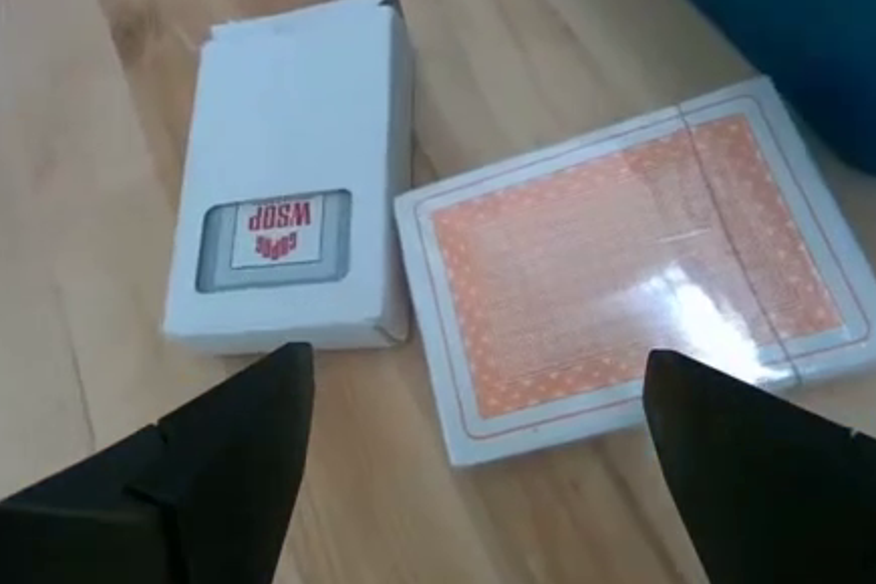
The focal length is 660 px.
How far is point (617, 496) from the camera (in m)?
0.143
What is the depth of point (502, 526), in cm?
14.8
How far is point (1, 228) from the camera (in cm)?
22.3
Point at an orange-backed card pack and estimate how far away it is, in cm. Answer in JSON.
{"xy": [653, 236], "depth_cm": 14.1}
